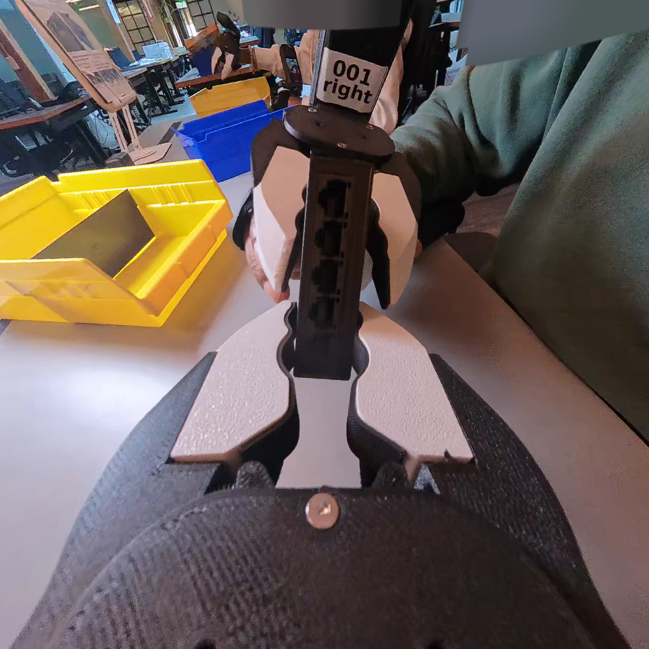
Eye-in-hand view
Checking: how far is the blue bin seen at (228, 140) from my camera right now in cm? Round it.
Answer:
The blue bin seen at (228, 140) sits about 61 cm away.
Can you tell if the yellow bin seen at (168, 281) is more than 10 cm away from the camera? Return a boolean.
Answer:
True
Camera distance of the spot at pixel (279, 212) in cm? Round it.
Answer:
Depth: 12 cm.
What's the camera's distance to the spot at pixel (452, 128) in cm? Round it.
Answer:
The camera is 32 cm from the spot at pixel (452, 128).
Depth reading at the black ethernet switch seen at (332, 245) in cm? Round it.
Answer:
The camera is 10 cm from the black ethernet switch seen at (332, 245).
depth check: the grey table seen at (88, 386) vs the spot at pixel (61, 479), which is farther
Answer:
The grey table seen at (88, 386) is further.
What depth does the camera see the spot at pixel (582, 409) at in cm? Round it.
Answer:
Close to 19 cm.
